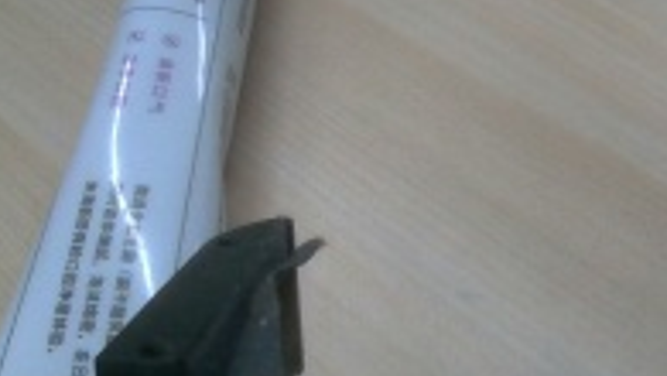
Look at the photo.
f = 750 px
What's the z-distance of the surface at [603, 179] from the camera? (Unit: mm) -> about 159 mm
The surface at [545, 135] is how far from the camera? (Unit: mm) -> about 168 mm
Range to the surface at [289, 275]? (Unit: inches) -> about 3.6 in
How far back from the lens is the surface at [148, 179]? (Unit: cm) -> about 14.8 cm
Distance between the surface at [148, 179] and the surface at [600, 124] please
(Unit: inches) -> about 3.9 in
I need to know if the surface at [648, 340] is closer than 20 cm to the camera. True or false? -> true
